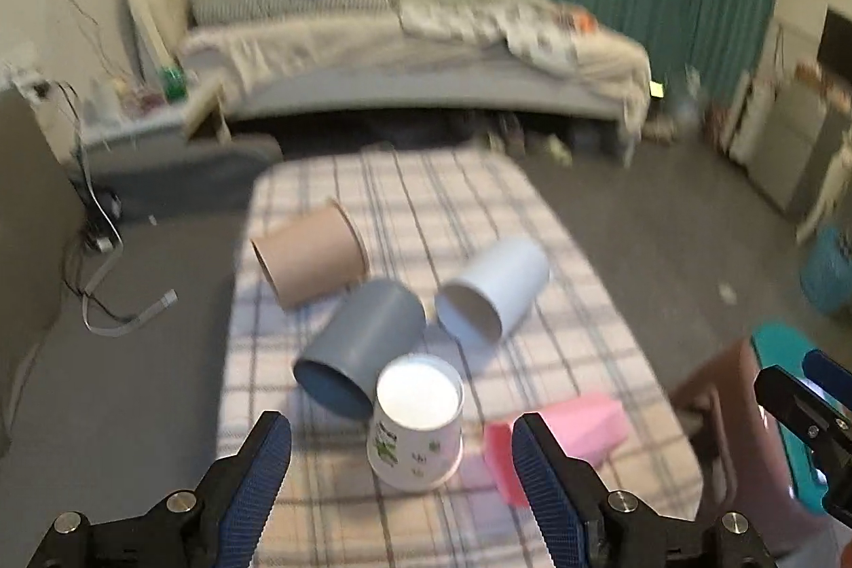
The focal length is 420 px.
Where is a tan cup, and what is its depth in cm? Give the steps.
Pixel: (315, 256)
Edge pixels: (267, 279), (357, 234)
Span in pixels = √((357 − 267)² + (279 − 234)²) = 101 px
Real span ≈ 8.9 cm
Depth = focal length × real span / span in pixels = 420 × 8.9 / 101 = 37.0 cm
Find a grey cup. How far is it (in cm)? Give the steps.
Pixel: (379, 323)
Edge pixels: (322, 405), (401, 284)
Span in pixels = √((401 − 322)² + (405 − 284)²) = 145 px
Real span ≈ 11.6 cm
Depth = focal length × real span / span in pixels = 420 × 11.6 / 145 = 33.6 cm
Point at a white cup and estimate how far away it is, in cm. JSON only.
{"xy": [413, 440], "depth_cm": 24.0}
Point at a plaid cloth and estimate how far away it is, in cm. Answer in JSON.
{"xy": [353, 556], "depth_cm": 24.8}
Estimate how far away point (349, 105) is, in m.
1.477
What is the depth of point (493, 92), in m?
1.461
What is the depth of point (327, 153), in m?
1.661
